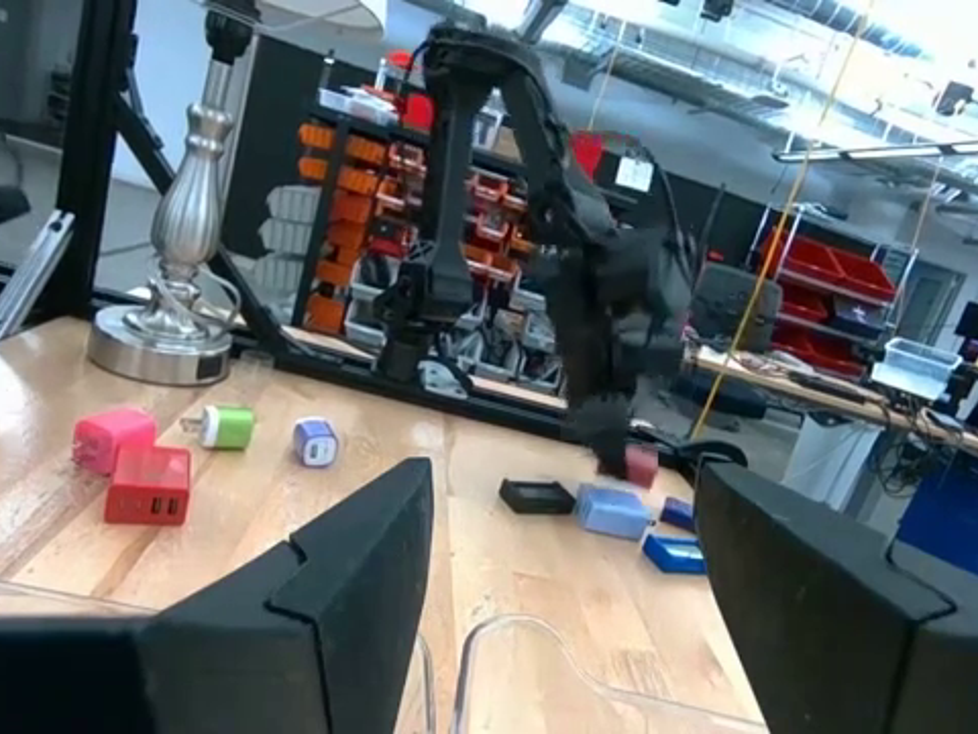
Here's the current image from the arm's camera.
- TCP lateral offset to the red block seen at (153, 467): 22.1 cm to the left
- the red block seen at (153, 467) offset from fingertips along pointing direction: 25.7 cm
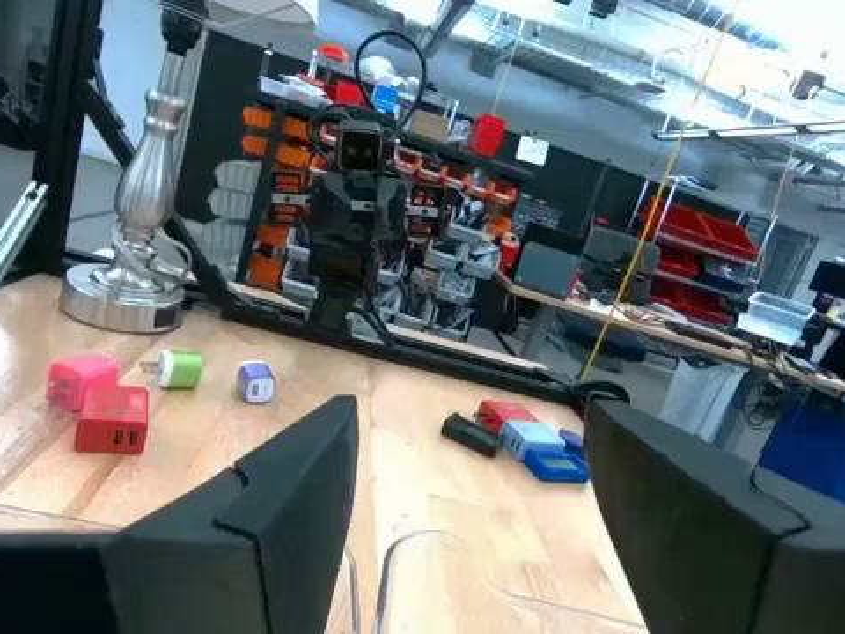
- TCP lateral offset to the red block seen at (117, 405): 22.0 cm to the left
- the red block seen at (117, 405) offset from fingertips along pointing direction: 25.4 cm
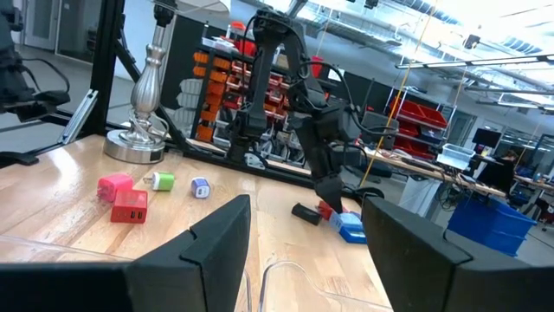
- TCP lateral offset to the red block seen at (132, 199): 22.0 cm to the left
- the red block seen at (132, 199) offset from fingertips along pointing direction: 25.4 cm
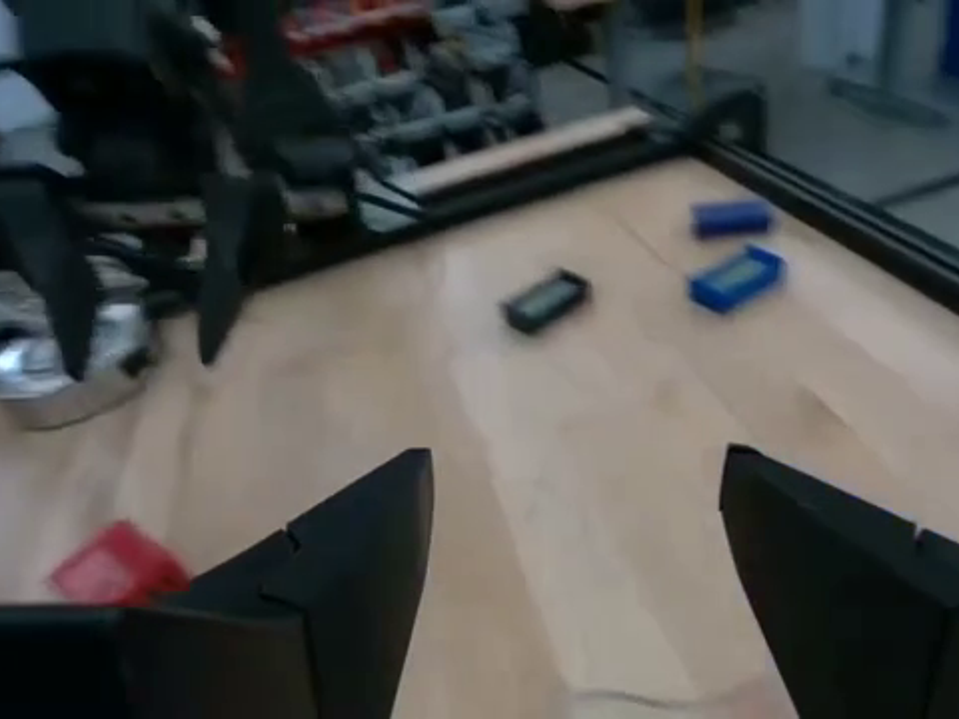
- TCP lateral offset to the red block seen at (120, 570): 21.1 cm to the left
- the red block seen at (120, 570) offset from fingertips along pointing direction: 17.2 cm
